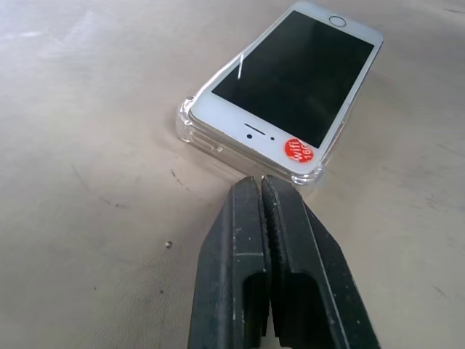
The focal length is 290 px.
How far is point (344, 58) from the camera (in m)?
0.14
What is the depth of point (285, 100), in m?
0.12
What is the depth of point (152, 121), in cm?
11.7
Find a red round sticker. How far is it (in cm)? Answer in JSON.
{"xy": [297, 150], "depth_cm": 10.5}
